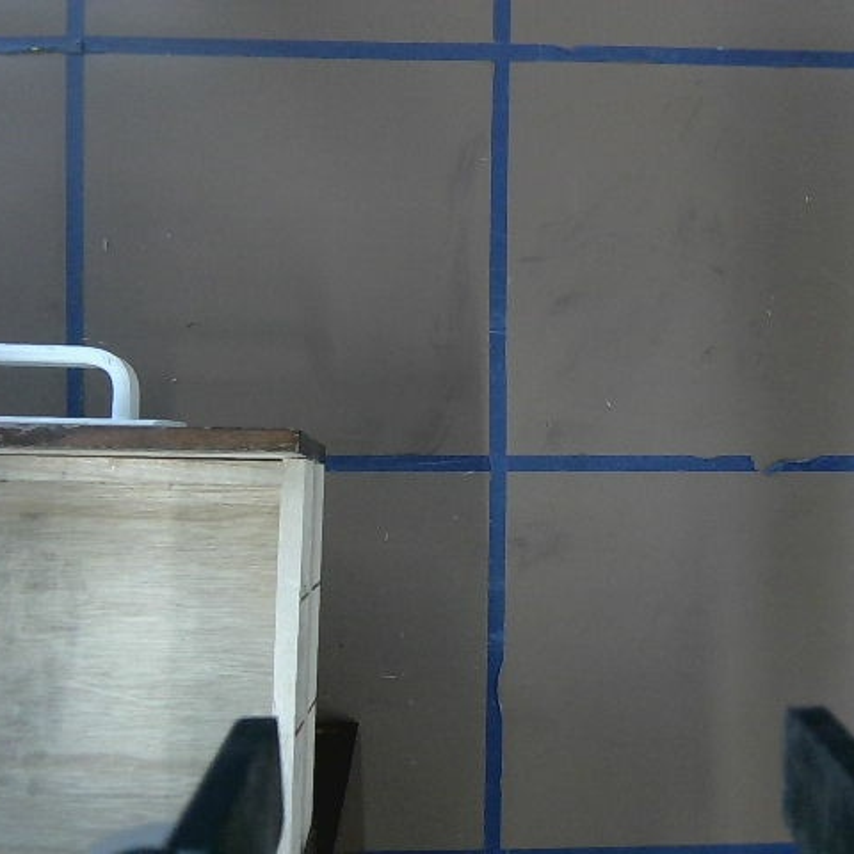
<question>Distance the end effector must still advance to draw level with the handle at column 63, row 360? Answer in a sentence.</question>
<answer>Counting only the direction the gripper points, the handle at column 63, row 360 is ahead of the jaw tips by 20 cm.</answer>
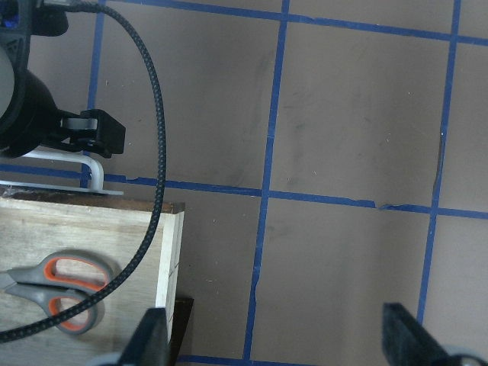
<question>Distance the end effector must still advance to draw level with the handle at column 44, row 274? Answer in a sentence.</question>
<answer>Counting only the direction the gripper points, the handle at column 44, row 274 is ahead of the jaw tips by 19 cm.</answer>
